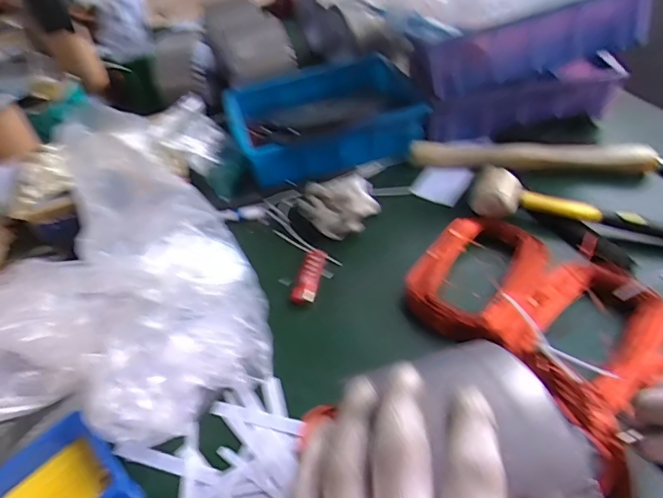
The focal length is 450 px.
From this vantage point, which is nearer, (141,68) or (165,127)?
(165,127)

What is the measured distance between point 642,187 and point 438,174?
0.946ft

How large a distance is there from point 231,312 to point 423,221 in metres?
0.300

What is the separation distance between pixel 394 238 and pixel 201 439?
0.337 metres

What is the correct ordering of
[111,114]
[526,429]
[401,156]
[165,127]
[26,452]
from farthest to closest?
[401,156] > [165,127] > [111,114] > [26,452] > [526,429]

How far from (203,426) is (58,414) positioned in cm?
13.5

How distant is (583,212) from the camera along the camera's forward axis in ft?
1.902

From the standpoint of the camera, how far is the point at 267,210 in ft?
2.175

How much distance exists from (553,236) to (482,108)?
24.1cm

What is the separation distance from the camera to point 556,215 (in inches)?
23.59

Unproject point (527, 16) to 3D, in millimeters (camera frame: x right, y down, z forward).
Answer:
(261, -310, 603)

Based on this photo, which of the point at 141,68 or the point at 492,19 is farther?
the point at 141,68

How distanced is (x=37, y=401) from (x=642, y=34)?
83.8cm

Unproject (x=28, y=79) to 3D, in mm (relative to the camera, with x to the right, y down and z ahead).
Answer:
(-605, -337, 868)

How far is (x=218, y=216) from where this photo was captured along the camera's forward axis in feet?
2.047

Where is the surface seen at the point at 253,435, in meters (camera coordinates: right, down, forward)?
(-0.077, 0.182, 0.437)

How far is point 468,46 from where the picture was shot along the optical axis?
0.638m

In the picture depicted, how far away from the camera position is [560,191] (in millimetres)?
735

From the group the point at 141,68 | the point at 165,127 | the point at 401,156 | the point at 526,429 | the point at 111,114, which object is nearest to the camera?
the point at 526,429

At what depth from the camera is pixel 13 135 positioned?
78.7 centimetres

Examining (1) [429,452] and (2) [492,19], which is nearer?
(1) [429,452]

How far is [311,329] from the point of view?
533 mm

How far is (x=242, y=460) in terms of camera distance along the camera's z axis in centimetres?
42.1
